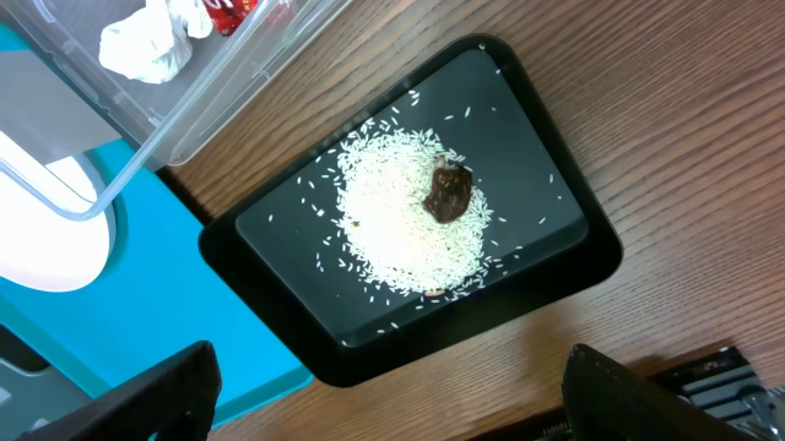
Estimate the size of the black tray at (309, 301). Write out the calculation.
Real size ≈ 27.5 cm
Edge pixels: (256, 313), (561, 142)
Size in the image = √((561 - 256)² + (313 - 142)²) = 350 px
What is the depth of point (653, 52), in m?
0.243
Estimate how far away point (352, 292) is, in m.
0.358
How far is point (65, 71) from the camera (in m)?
0.292
